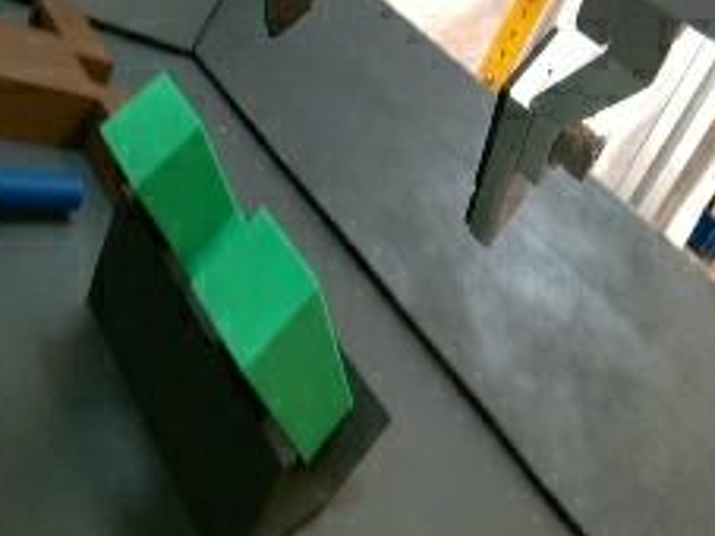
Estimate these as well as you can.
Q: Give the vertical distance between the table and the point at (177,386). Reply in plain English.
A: Its height is 2.5 centimetres.
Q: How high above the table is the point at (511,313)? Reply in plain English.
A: Its height is 5.0 centimetres.
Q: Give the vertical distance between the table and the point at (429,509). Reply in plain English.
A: Its height is 0.0 centimetres.
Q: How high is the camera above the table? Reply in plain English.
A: The camera is at 16.0 centimetres.
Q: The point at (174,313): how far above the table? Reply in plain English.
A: It's 4.1 centimetres up.
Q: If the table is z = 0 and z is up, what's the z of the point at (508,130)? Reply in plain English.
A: It's 15.4 centimetres up.
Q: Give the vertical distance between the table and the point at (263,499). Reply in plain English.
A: Its height is 3.4 centimetres.
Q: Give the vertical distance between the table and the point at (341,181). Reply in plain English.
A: It's 2.7 centimetres up.
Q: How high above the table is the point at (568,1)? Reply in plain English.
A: Its height is 24.8 centimetres.
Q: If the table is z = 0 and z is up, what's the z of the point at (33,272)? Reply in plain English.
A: It's 0.0 centimetres up.
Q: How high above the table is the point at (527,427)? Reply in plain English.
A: It's 1.6 centimetres up.
